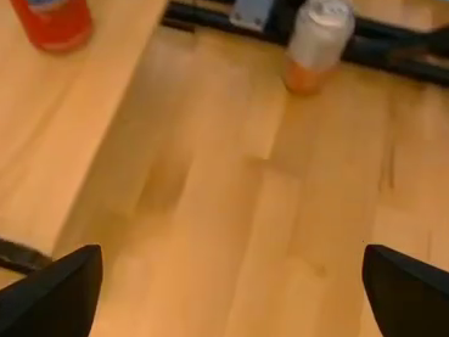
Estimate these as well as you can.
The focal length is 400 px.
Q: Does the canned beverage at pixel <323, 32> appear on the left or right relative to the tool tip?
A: Right.
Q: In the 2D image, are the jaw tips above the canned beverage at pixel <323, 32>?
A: No.
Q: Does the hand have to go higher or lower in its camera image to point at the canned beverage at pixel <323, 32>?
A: Up.
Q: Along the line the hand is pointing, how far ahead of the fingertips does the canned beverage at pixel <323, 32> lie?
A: About 38.5 centimetres.
